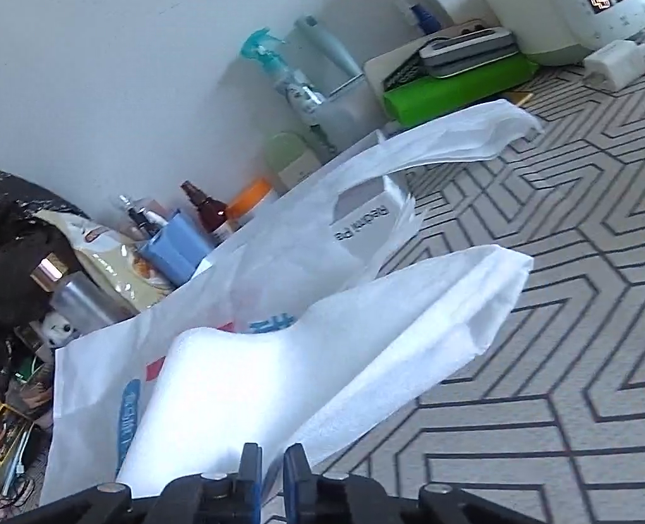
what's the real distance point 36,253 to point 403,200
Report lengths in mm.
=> 500
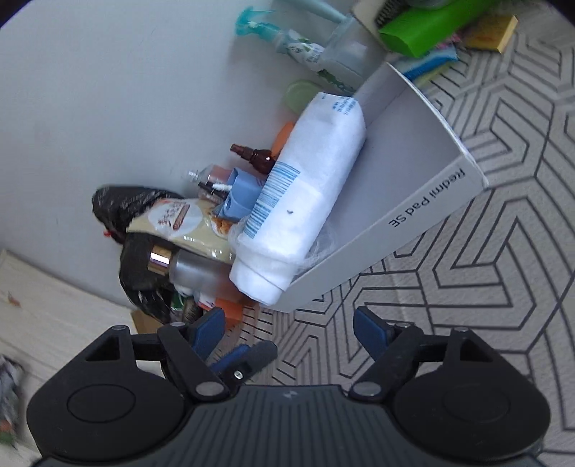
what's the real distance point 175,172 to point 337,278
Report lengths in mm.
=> 412
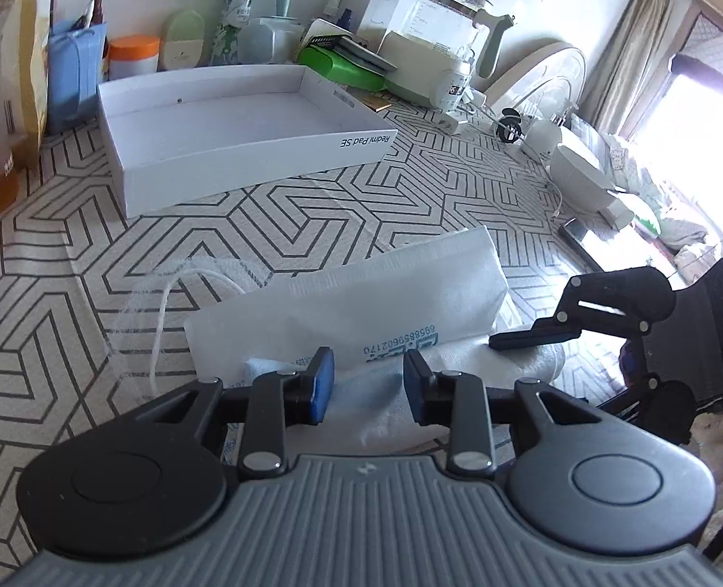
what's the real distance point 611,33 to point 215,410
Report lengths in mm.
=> 2952
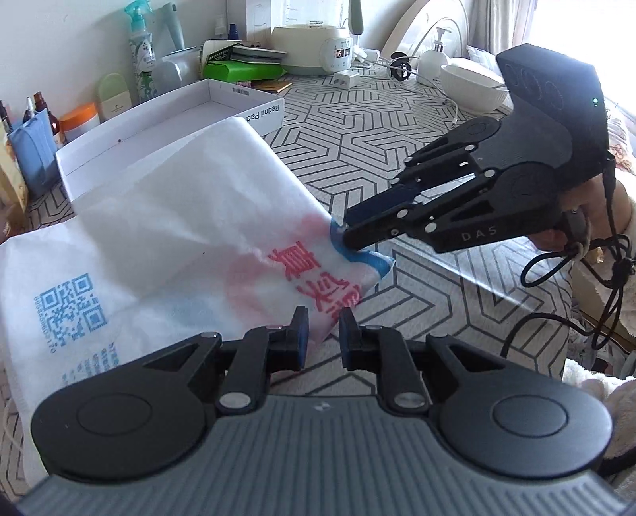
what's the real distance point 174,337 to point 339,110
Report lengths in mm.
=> 394
